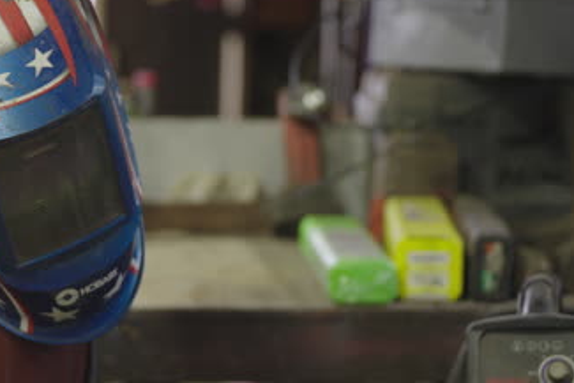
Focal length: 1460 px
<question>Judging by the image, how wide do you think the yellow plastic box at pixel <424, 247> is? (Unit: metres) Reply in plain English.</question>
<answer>Somewhere near 0.08 metres.</answer>
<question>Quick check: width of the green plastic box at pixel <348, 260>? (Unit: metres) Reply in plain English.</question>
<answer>The green plastic box at pixel <348, 260>: about 0.08 metres.</answer>
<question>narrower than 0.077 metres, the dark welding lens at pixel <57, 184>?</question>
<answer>no</answer>
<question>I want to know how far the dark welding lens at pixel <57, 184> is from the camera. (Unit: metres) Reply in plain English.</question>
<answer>1.23 metres or so.</answer>
